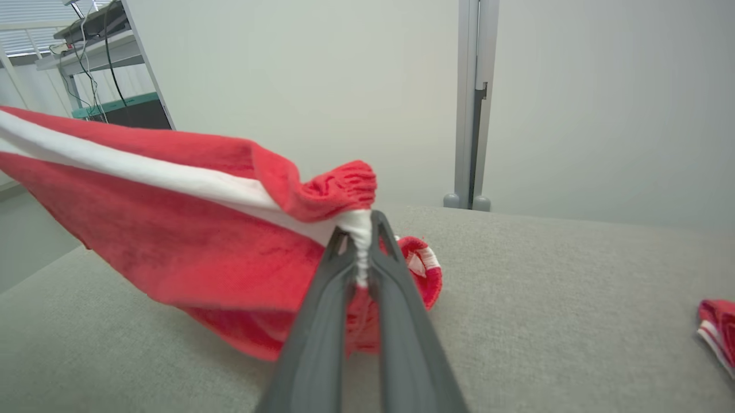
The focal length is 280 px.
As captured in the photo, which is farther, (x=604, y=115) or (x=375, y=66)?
(x=375, y=66)

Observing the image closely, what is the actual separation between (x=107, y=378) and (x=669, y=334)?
0.463 m

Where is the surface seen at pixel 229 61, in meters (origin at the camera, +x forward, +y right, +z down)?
(0.792, -0.387, -0.409)

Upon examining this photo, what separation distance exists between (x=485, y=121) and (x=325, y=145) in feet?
1.384

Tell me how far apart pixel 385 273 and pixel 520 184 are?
674 mm

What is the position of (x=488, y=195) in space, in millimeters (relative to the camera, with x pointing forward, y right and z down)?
(692, 300, -22)

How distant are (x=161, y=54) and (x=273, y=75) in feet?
1.440

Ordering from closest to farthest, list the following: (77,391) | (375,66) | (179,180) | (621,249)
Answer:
(179,180) < (77,391) < (621,249) < (375,66)

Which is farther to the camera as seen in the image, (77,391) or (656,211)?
(656,211)

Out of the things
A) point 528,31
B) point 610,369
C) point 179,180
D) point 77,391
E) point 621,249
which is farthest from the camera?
point 528,31

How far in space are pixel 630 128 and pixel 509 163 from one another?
0.219m

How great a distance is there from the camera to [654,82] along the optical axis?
0.468 meters

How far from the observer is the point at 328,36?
25.77 inches

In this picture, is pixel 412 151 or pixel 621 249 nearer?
pixel 621 249

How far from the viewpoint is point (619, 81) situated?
48.9 cm

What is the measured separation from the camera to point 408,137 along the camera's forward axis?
2.289 ft

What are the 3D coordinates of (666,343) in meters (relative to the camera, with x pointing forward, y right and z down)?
(0.203, 0.231, 0.107)

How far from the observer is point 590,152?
55.9 cm

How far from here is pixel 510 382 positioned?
0.631ft

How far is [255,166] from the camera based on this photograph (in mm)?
97

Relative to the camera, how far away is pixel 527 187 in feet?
2.109

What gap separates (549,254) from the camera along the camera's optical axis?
0.308 meters

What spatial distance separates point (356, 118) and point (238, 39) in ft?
1.277
